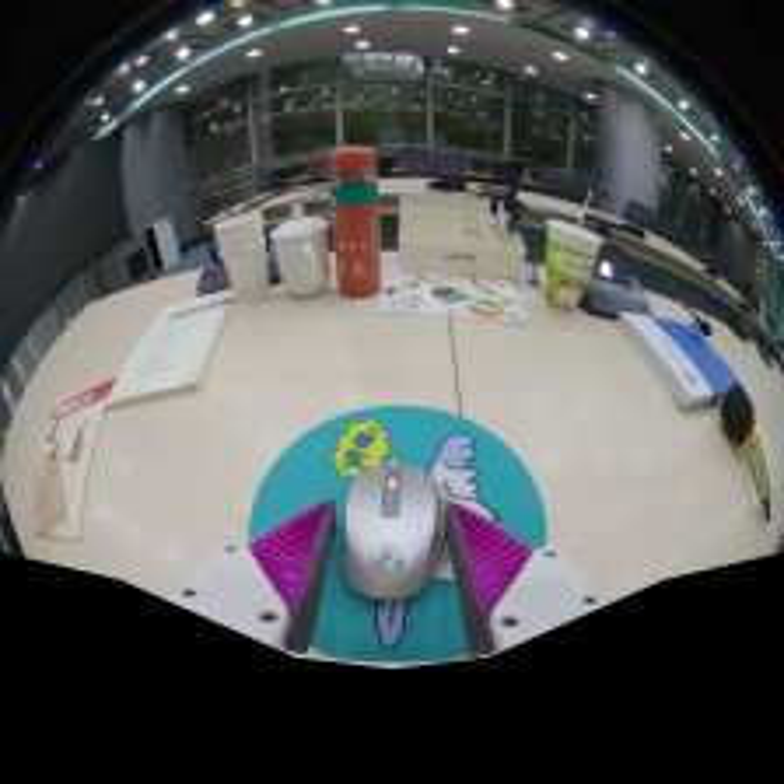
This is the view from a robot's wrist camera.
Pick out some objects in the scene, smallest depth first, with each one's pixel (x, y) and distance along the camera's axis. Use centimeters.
- teal round mouse pad: [467, 463], 23.6 cm
- red thermos bottle: [351, 169], 30.9 cm
- green paper cup: [572, 250], 33.0 cm
- white paper notepad: [173, 351], 34.7 cm
- white lidded mug: [243, 239], 37.0 cm
- white lidded mug: [299, 243], 37.3 cm
- colorful sticker sheet: [481, 299], 43.4 cm
- beige box: [446, 232], 48.5 cm

